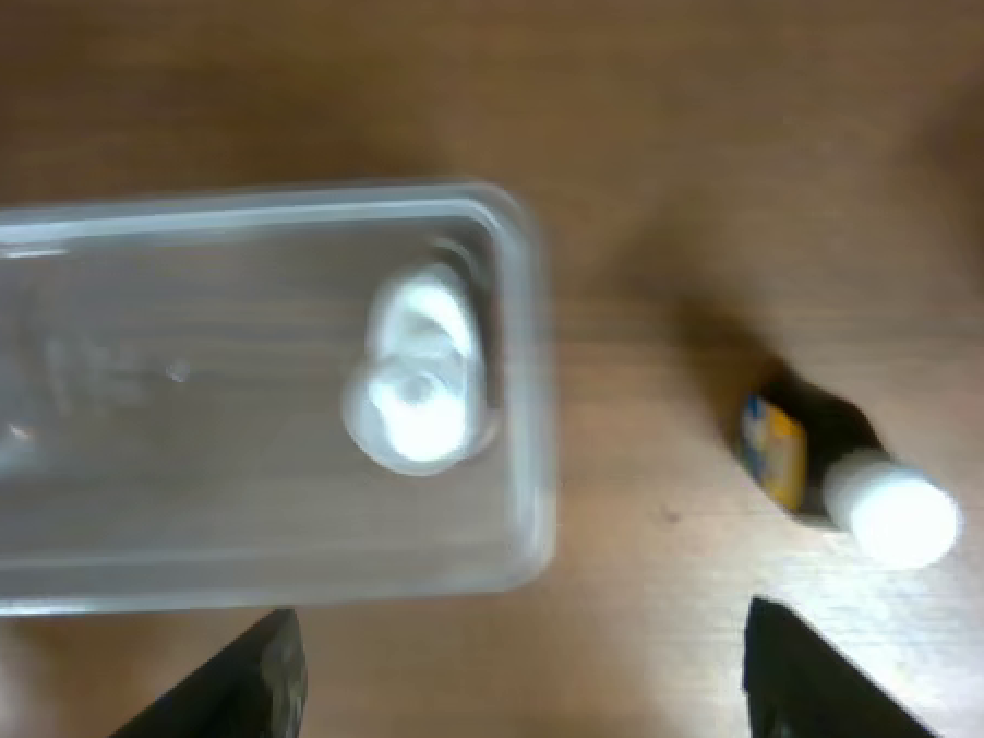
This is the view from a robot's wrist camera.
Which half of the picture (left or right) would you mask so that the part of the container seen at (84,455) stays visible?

right

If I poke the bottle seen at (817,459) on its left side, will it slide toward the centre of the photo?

no

